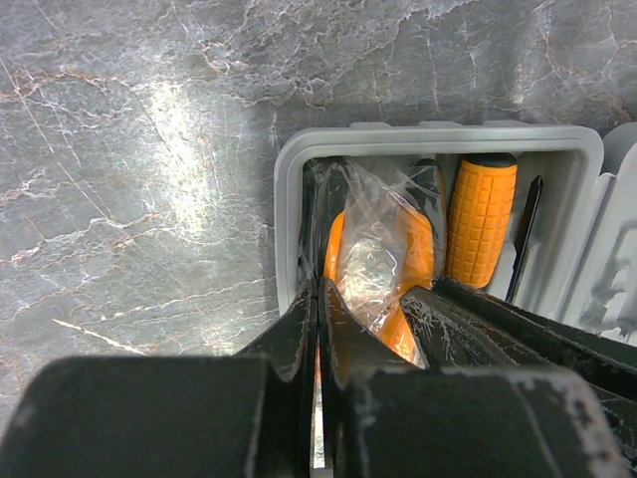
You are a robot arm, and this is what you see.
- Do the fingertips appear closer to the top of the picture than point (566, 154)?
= no
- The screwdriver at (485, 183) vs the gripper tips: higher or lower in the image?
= higher
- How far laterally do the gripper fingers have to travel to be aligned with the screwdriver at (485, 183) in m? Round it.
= right 0.06
